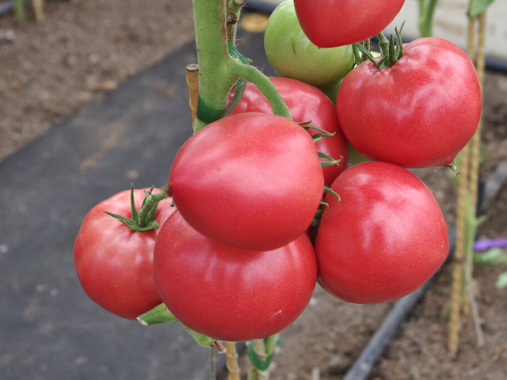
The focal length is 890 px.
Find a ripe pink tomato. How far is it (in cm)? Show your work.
Position in the image: (231, 283)
Opposite edges: (154, 268), (310, 297)
Apparent size = √((310 − 154)² + (297 − 268)²) = 159 px
Real size ≈ 10.2 cm
Distance = focal length × real size / apparent size = 890 × 10.2 / 159 = 57.1 cm
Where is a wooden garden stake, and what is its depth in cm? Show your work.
Position in the image: (476, 164)
Opposite edges: (467, 314), (483, 11)
Apparent size = √((483 − 467)² + (314 − 11)²) = 303 px
Real size ≈ 33.8 cm
Distance = focal length × real size / apparent size = 890 × 33.8 / 303 = 99.3 cm
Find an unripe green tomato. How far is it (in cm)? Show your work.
Position in the image: (302, 51)
Opposite edges: (266, 24), (340, 78)
Apparent size = √((340 − 266)² + (78 − 24)²) = 92 px
Real size ≈ 6.6 cm
Distance = focal length × real size / apparent size = 890 × 6.6 / 92 = 63.8 cm
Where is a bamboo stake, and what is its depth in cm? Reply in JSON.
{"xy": [462, 226], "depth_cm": 98.8}
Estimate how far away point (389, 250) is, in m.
0.583
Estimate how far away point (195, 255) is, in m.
0.569
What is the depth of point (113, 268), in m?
0.617
